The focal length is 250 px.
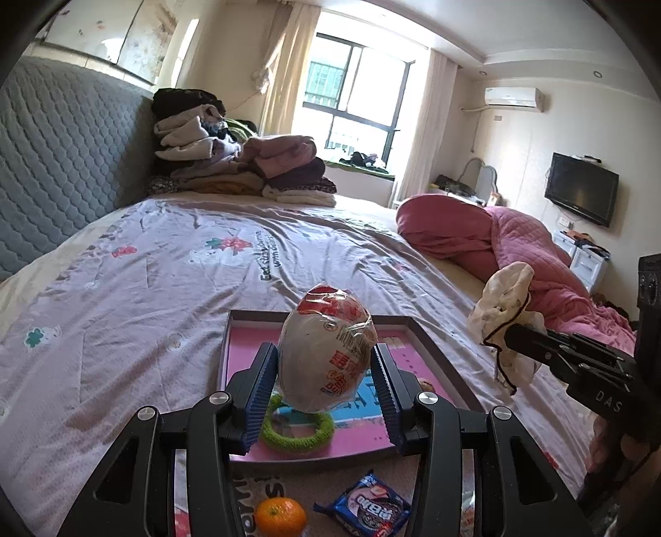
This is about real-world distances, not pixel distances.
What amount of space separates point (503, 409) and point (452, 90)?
368.1cm

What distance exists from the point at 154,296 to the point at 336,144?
3457mm

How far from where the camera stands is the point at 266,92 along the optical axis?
6.717 ft

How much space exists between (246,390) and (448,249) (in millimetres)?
929

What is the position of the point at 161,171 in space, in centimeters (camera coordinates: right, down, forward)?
(-83.3, -56.8, 100.3)

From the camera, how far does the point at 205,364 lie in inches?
11.03

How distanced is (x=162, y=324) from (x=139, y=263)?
0.209 m

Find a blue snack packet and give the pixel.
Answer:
(367, 504)

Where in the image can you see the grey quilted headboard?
(62, 149)

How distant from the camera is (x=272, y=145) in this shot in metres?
1.093

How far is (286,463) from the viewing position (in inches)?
6.77

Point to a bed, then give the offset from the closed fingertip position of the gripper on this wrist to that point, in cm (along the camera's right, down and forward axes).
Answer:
[136, 289], offset (-32.8, -2.4, 22.3)

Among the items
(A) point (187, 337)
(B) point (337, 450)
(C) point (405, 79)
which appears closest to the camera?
(B) point (337, 450)

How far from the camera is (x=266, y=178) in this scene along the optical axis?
1.149 m

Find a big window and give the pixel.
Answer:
[355,95]

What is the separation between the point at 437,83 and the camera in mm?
2214

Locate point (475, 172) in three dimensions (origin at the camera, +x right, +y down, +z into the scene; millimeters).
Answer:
(2061, -1542, 2846)

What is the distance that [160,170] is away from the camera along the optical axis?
1.000 meters

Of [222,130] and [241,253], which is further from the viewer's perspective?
[222,130]

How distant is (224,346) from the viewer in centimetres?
28.9

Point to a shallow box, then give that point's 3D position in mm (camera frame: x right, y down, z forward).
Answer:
(429, 343), at (165, 96, 378)

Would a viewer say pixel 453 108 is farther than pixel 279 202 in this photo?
Yes

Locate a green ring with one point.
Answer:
(298,443)
